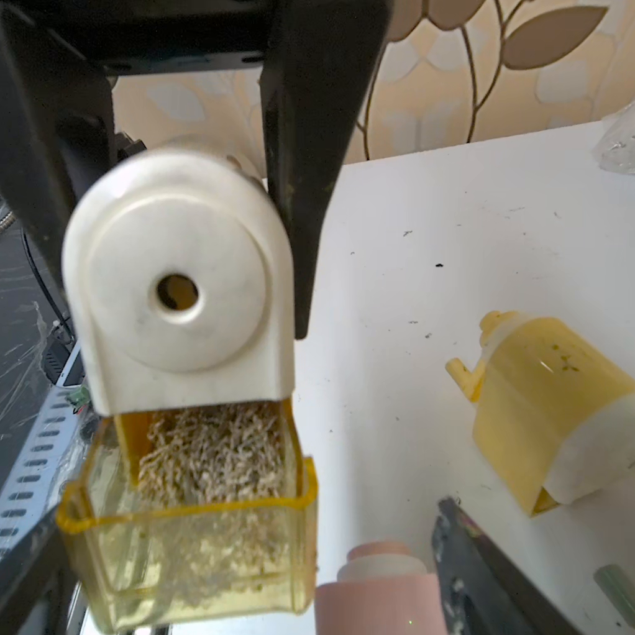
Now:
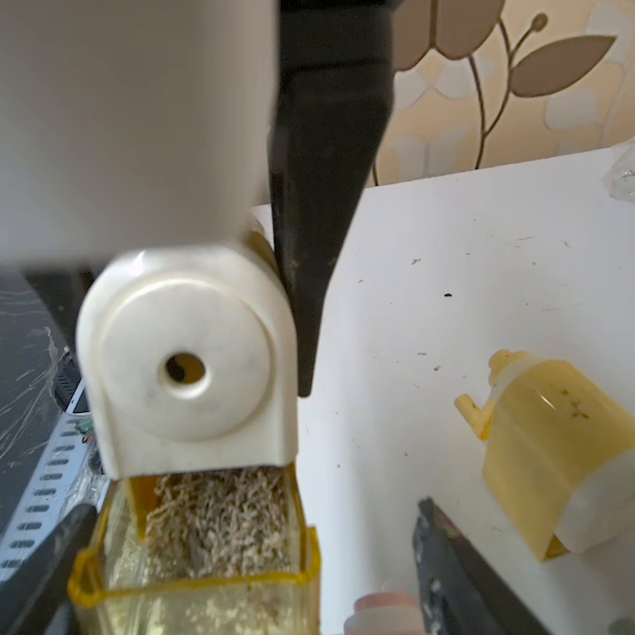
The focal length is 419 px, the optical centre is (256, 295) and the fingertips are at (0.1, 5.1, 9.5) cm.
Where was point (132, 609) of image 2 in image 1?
[124, 547]
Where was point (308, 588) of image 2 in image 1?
[305, 516]
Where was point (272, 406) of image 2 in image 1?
[268, 335]
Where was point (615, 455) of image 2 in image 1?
[603, 404]
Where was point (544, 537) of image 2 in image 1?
[533, 491]
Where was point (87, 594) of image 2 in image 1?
[76, 523]
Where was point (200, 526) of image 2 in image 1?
[194, 468]
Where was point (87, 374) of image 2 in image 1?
[74, 303]
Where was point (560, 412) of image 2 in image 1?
[550, 366]
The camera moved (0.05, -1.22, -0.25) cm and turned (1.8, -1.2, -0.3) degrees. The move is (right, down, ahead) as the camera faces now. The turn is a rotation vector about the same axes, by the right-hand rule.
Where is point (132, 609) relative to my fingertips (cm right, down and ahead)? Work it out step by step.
Same point in image 1: (124, 547)
Lens distortion: small, but non-square pixels can throw off triangulation
Depth ≈ 8.4 cm
Right of the camera ≈ -2.5 cm
Down from the camera ≈ 5.9 cm
Offset = (right, down, depth) − fingertips = (-2.5, 5.9, 8.4) − (0.1, 5.1, 9.5) = (-2.6, 0.8, -1.1) cm
If I closed now, would that point be between the fingertips? maybe
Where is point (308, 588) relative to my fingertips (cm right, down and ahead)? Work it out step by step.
Same point in image 1: (305, 516)
Lens distortion: small, but non-square pixels can throw off triangulation
Depth ≈ 8.6 cm
Right of the camera ≈ 1.1 cm
Down from the camera ≈ 5.6 cm
Offset = (right, down, depth) − fingertips = (1.1, 5.6, 8.6) − (0.1, 5.1, 9.5) = (1.0, 0.5, -0.9) cm
If I closed now, would that point be between the fingertips? yes
